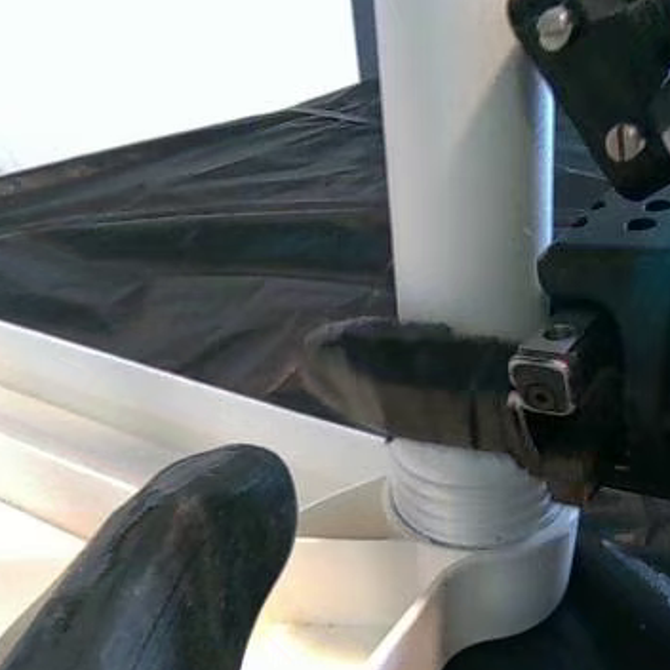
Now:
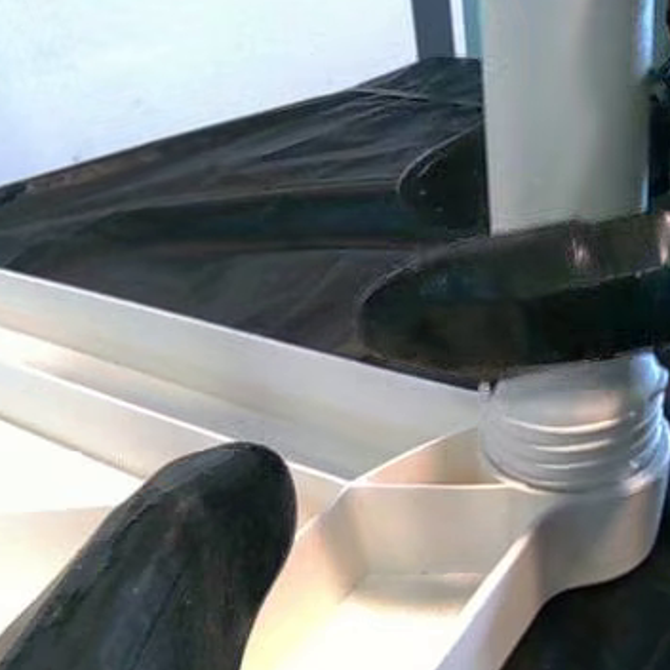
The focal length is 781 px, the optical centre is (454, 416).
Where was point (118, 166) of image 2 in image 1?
[43, 180]
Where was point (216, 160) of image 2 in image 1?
[145, 178]
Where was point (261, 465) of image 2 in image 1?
on the gripper
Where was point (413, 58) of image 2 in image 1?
[356, 79]
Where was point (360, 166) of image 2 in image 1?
[293, 190]
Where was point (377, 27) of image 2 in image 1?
[319, 47]
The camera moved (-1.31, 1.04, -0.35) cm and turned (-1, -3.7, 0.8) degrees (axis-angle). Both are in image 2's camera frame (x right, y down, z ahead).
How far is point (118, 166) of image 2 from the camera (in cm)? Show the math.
In image 1: (43, 180)
Lens distortion: small
With the camera's turn undone = (43, 180) rotated by (1, 3.7, -0.8) degrees = (100, 178)
Shift in x = 100 - 118 = -18 px
Pixels from centre = 100 - 454 = -354 px
Depth = (focal length · move right - pixels from centre · move ahead) / shift = (781 · (-1.31) - (-354) · (-0.35)) / (-18) = (-1023.11 - 123.9) / (-18) = -1147.01 / (-18) = 63.7 cm
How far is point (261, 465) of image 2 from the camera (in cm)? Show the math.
In image 1: it moves with the camera, so can't triangulate
Estimated depth ≈ 9.5 cm
